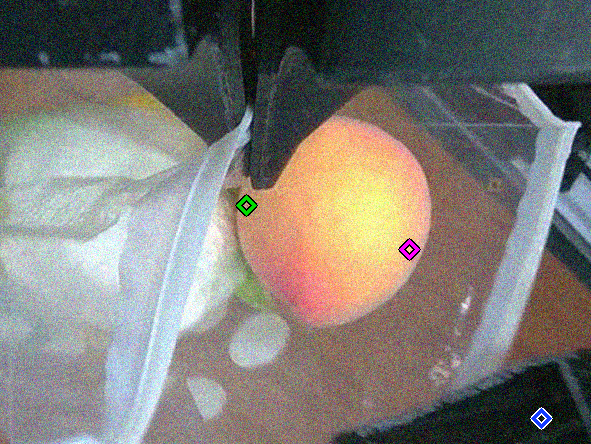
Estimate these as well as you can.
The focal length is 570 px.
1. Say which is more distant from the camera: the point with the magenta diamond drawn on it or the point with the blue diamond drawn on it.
The point with the magenta diamond drawn on it.
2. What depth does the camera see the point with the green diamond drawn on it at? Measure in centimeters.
20.6 centimeters.
